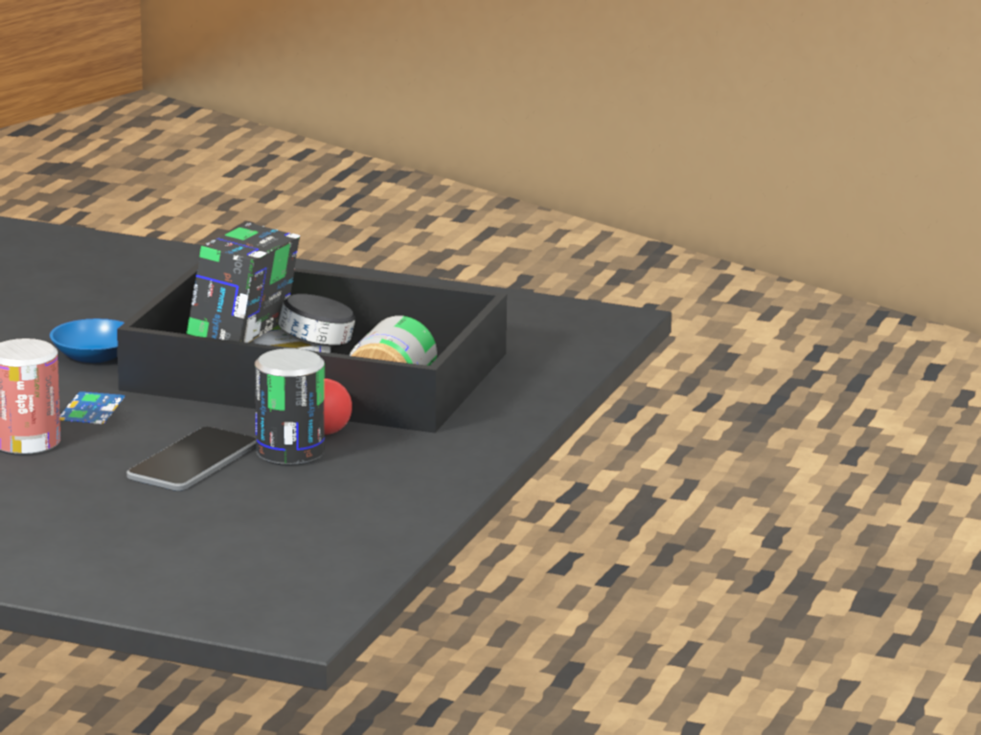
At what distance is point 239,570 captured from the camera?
3364mm

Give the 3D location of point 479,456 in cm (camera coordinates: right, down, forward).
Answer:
(-1.2, 9.7, 364.7)

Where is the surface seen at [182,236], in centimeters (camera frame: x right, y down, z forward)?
(-59.5, -25.3, 648.5)

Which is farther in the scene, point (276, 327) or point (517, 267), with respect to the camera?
point (517, 267)

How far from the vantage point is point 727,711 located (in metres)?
4.641

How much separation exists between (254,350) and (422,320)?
0.907 feet

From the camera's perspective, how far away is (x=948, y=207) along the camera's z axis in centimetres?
600.9

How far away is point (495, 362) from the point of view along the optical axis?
153.65 inches

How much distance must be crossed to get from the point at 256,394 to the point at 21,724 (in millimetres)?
1137

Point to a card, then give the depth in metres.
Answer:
[91,408], 3.763 metres

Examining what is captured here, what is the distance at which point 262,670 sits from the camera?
320.1 cm

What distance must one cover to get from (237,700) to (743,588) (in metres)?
0.827

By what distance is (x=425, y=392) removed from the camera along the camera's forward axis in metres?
3.695

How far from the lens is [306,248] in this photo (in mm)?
6431

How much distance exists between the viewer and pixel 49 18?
7.152m

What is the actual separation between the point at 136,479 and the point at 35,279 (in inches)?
25.89

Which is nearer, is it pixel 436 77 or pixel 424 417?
pixel 424 417

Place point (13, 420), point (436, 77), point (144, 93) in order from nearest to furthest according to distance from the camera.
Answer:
point (13, 420) → point (436, 77) → point (144, 93)
